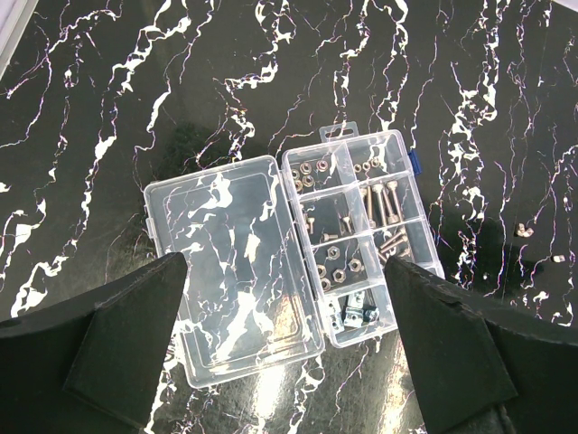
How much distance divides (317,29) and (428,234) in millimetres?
273

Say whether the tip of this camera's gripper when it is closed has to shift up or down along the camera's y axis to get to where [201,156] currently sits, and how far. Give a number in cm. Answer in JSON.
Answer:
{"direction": "up", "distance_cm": 8.6}

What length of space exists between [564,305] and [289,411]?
1.182ft

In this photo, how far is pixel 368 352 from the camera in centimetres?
37.7

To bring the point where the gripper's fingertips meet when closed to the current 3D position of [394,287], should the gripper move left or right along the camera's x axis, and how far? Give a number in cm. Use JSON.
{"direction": "right", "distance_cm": 4.4}

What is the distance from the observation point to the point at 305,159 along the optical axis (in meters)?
0.386

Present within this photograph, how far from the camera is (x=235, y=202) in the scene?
0.371 meters

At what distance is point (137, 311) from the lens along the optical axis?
0.103 meters

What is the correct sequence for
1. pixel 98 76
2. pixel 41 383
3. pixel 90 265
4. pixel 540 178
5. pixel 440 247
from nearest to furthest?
pixel 41 383 → pixel 90 265 → pixel 98 76 → pixel 440 247 → pixel 540 178

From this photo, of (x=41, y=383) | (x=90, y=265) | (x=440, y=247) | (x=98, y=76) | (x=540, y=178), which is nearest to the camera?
(x=41, y=383)

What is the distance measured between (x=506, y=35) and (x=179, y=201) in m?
0.480

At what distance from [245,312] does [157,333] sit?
0.245 m

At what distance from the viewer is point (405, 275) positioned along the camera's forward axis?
12.9 centimetres

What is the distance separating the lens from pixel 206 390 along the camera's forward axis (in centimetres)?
34.2

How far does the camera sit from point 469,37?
0.460 metres

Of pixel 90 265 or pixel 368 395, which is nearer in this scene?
pixel 90 265

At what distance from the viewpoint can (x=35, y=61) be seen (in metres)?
0.352

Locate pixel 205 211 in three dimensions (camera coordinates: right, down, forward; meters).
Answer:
(-0.088, -0.010, 0.364)

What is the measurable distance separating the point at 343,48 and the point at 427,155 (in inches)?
6.47

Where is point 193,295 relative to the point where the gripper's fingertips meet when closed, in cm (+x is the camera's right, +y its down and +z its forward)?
(-9.4, 5.5, 20.1)

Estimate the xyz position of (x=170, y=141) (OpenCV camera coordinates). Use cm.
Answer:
(-12.5, -8.2, 36.7)

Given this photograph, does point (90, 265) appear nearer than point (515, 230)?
Yes

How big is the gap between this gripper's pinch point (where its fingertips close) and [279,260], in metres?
0.223

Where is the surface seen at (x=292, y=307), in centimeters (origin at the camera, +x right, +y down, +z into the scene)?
(0.2, 9.1, 36.7)

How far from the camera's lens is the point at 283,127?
0.393 metres
